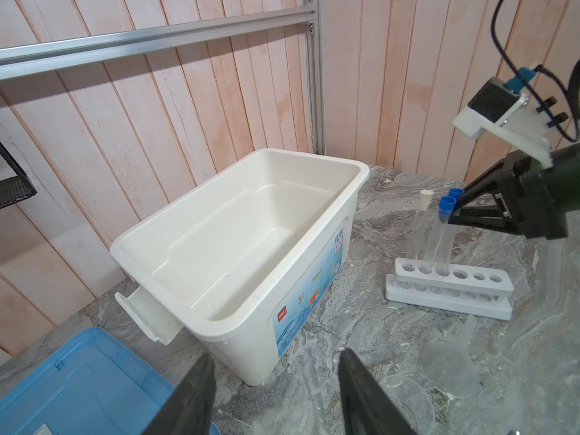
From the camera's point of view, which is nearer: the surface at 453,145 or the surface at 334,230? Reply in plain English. The nearer one is the surface at 334,230.
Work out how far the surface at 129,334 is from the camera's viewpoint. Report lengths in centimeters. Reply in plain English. It's roughly 39.4 centimeters from the lens.
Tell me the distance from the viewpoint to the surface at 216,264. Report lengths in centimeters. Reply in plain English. I'd estimate 44.9 centimeters.
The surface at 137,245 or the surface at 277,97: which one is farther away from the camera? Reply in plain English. Probably the surface at 277,97.
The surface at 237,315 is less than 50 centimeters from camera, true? yes
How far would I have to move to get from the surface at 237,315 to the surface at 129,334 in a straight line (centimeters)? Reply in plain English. Best guess: 31.7 centimeters.
